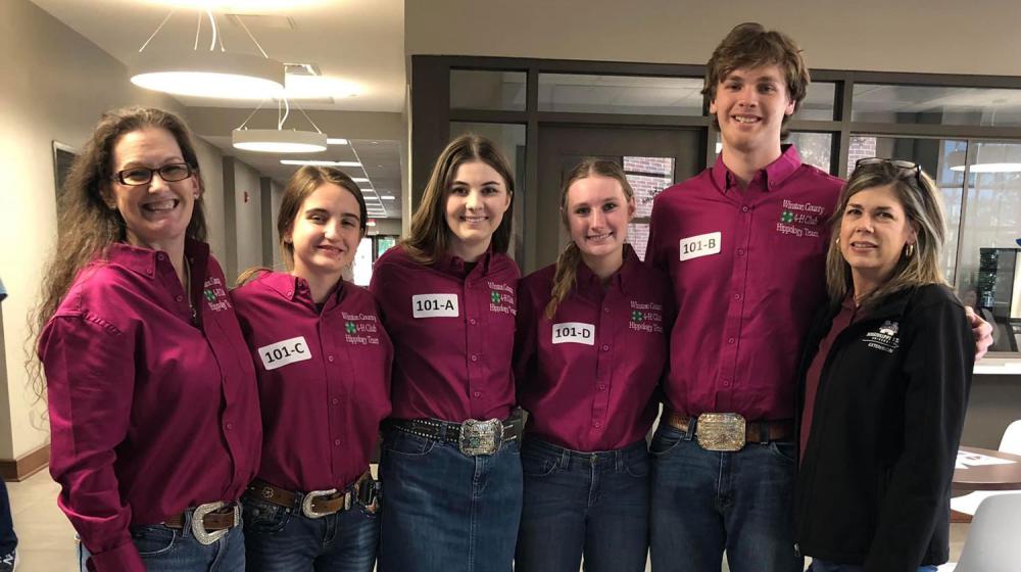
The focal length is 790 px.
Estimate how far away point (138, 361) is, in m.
1.251
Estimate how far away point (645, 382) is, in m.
1.637
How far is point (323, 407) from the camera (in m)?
1.466
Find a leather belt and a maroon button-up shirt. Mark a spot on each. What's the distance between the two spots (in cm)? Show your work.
Leather belt: at (463, 432), depth ≈ 156.3 cm
Maroon button-up shirt: at (742, 283), depth ≈ 156.2 cm
Gap across the image ≈ 62.4 cm
Depth gap = 156.3 − 156.2 = 0.1 cm
Straight-line distance = √(gap across the image² + depth gap²) = √(62.4² + 0.1²) = 62.4 cm
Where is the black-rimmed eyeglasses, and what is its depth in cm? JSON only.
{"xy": [148, 174], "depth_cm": 131.5}
